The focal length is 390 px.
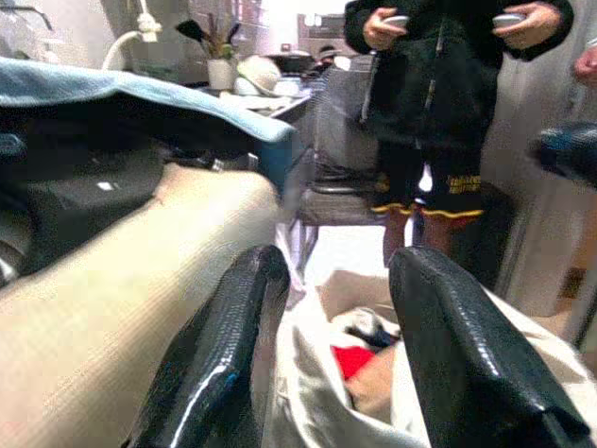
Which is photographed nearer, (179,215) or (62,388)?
(62,388)

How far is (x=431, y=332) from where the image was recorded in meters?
0.073

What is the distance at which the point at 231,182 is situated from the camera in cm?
26.5

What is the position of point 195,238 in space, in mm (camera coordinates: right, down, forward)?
(-54, 8, 200)

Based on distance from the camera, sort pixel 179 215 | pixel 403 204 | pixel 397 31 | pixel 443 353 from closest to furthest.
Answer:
pixel 443 353 → pixel 179 215 → pixel 397 31 → pixel 403 204

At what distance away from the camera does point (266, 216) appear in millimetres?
254

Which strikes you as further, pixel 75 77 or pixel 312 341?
pixel 312 341

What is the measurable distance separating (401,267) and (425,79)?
3.698ft

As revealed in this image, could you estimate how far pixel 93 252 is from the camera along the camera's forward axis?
200mm

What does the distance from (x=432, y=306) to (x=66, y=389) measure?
0.388ft

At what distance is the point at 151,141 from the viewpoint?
30.2 centimetres

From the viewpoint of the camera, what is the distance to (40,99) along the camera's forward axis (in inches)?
12.01

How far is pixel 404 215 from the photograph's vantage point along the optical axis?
1350mm

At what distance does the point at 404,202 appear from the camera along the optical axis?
1.319 m

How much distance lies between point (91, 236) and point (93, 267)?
0.073 m

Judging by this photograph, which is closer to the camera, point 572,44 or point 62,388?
point 62,388

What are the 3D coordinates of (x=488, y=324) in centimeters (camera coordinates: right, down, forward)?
(3.2, 1.7, 6.3)

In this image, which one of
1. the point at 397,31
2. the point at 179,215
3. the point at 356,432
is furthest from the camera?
the point at 397,31

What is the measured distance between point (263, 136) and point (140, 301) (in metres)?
0.176

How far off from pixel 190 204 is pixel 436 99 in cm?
103.6

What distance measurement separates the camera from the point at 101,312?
15.3cm

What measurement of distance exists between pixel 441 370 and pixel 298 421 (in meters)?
0.488

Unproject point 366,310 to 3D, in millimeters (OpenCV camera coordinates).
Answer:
(126, 159, 688)
